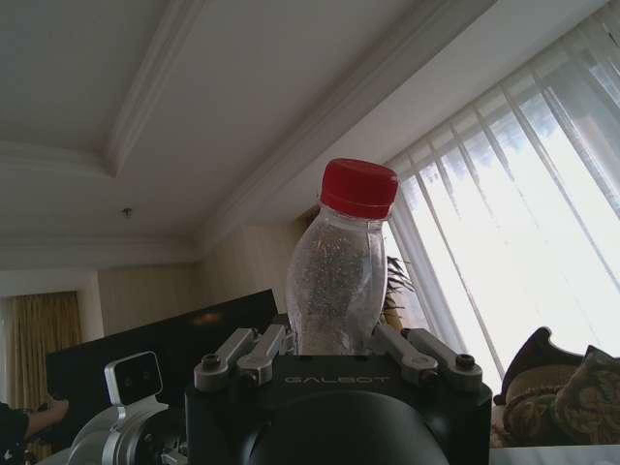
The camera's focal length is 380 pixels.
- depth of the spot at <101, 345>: 2522 mm
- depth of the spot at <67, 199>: 2411 mm
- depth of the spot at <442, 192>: 2711 mm
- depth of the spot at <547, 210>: 2222 mm
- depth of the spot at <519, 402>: 1557 mm
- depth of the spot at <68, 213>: 2563 mm
